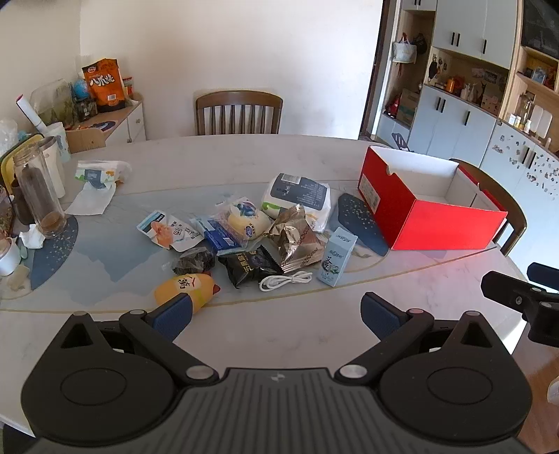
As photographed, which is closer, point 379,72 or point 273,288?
point 273,288

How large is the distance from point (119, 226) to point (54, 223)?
15.0 centimetres

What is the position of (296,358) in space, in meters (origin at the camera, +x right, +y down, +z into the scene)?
(0.022, 0.143, 0.273)

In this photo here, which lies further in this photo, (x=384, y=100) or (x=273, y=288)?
(x=384, y=100)

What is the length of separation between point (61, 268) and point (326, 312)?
0.422 meters

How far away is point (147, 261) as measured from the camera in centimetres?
35.9

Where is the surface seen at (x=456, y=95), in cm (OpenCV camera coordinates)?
(183.6, -141.0, 192.7)

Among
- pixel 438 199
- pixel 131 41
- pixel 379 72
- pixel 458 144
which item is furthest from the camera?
pixel 379 72

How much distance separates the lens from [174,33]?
931 mm

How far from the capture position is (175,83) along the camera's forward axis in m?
1.117

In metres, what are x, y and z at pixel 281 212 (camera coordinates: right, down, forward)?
(0.007, -0.034, 0.445)

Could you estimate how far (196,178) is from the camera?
54.9 centimetres

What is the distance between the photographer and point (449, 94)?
1837mm

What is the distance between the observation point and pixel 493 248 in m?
0.470

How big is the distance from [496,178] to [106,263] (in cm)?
244.0

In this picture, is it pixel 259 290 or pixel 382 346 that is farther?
pixel 259 290

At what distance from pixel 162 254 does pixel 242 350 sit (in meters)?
0.195

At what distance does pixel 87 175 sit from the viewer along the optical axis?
43.4cm

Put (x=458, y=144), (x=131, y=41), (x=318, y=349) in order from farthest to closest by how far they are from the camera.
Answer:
1. (x=458, y=144)
2. (x=131, y=41)
3. (x=318, y=349)

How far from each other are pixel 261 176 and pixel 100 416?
1.869 ft

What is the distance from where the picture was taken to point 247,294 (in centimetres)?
33.7

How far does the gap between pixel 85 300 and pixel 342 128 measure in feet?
5.249

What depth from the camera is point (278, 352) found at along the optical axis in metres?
0.277
